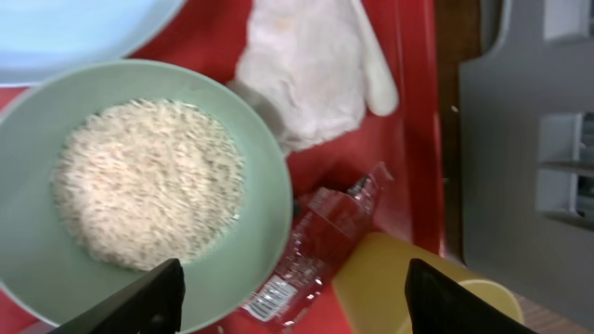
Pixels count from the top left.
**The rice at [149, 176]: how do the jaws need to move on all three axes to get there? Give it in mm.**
Head 73mm to the left, 2mm up and 61mm forward.

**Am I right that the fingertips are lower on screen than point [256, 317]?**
No.

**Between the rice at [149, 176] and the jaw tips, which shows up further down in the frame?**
In the frame, the jaw tips appear further down.

